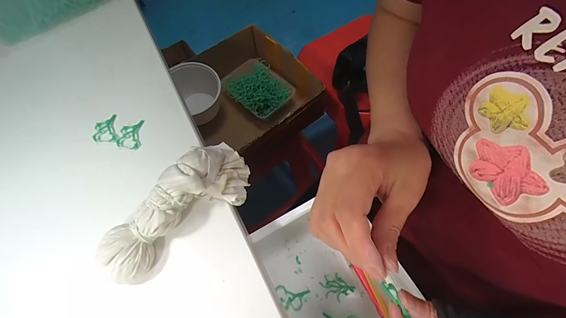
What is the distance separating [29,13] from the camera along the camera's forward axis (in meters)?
0.420

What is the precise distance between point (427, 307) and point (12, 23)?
63.6 cm

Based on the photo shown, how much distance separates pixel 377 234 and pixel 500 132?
10.0cm

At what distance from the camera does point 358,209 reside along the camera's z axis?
170 mm

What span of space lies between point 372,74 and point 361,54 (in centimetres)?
33.4

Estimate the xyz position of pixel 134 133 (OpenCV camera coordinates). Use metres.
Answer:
(-0.179, -0.031, 0.337)

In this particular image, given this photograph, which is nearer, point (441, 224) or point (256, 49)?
point (441, 224)

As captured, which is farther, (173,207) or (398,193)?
(173,207)

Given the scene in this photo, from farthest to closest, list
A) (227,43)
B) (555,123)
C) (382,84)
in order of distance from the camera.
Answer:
1. (227,43)
2. (382,84)
3. (555,123)

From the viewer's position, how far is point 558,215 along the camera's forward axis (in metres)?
0.162

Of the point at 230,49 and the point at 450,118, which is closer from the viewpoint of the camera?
the point at 450,118

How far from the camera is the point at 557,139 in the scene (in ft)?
0.493

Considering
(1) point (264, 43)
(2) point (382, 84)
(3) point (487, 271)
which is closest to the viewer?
(3) point (487, 271)

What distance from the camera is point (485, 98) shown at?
17.5 centimetres

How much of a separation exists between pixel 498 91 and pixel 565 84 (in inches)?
1.13

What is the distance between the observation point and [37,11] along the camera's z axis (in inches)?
16.97

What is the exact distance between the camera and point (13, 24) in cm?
41.8

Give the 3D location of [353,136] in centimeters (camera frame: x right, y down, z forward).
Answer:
(17.1, -5.4, 67.3)

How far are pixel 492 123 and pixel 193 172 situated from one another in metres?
0.226

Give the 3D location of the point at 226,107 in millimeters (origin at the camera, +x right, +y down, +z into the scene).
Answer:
(-135, -124, 663)

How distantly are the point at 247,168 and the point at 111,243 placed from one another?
13.8 cm

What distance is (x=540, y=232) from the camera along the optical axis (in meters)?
0.173

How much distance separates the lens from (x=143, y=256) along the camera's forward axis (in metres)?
0.249
